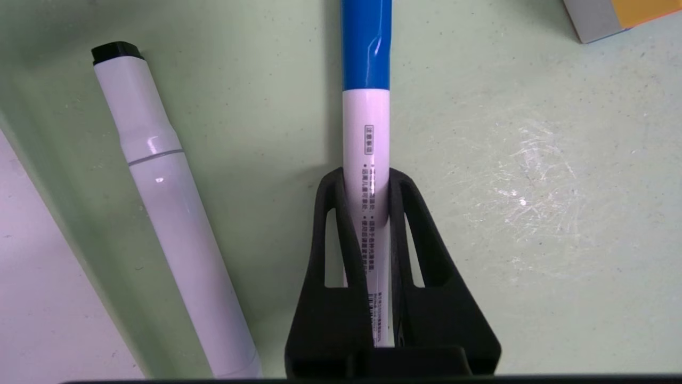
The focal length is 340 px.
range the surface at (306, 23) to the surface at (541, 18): 80 millimetres.
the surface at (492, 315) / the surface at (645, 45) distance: 112 millimetres.
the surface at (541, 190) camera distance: 128 millimetres.
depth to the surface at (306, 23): 115 millimetres.
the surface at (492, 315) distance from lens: 137 millimetres.
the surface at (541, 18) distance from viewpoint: 116 millimetres.
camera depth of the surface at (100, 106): 118 millimetres.
